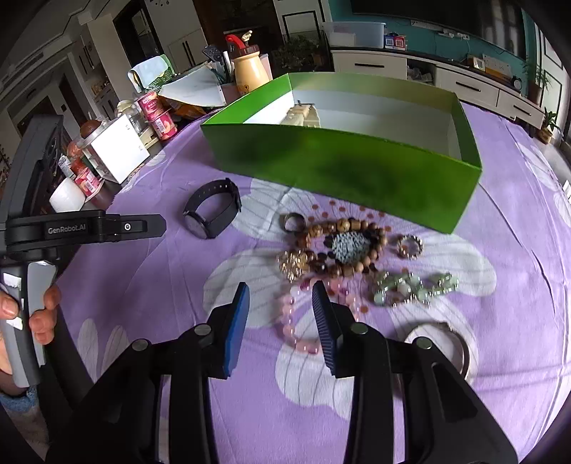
<question>Compute the depth of the spot at pixel (299, 368) in camera coordinates. Answer in centimeters. Number only.</question>
<answer>12.4</answer>
<question>From the spot at pixel (454, 257), how far is the spot at pixel (291, 165)? Answer in centimeters. Number only.</question>
<answer>16.9</answer>
<question>Who's farther from the camera here, the spot at pixel (403, 188) or the spot at pixel (450, 341)?</question>
<answer>spot at pixel (403, 188)</answer>
<question>Depth-wise, the spot at pixel (454, 257) or the spot at pixel (384, 59): which comes first?</question>
<answer>spot at pixel (454, 257)</answer>
<question>Q: distance between the spot at pixel (416, 293) and the spot at pixel (384, 59)? Answer in centimeters. Number only.</question>
<answer>181.6</answer>
<question>Measure the spot at pixel (403, 188) to the spot at pixel (450, 341), straight line. Answer in centimeters. Number only.</question>
<answer>12.1</answer>
<question>depth of the spot at pixel (416, 293)
Answer in centimeters. Number only.</question>
<answer>12.9</answer>
<question>From this vantage point, how far off is the spot at pixel (291, 165)? Answer in centimeters. Number only.</question>
<answer>20.1</answer>
